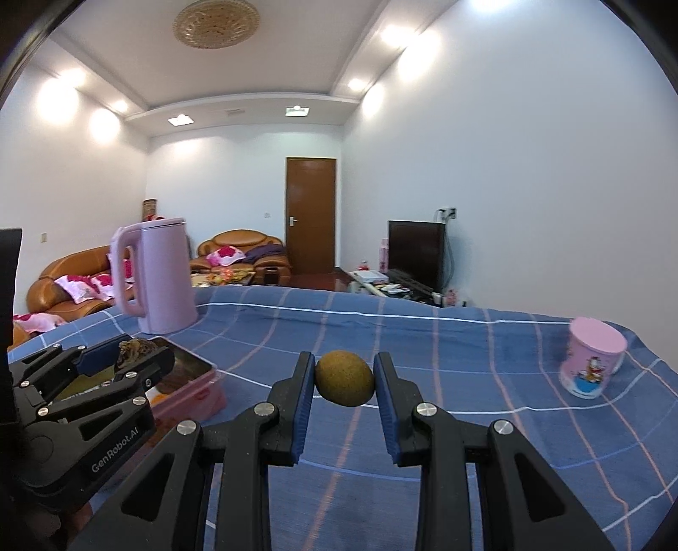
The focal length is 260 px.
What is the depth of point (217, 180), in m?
3.710
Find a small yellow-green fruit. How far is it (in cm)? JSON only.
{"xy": [344, 378], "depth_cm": 10.7}
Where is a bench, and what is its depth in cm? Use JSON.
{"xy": [466, 382], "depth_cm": 29.7}
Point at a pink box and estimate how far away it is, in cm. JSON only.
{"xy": [199, 392], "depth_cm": 21.6}
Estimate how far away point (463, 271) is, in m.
1.510
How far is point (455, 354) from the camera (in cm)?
35.0
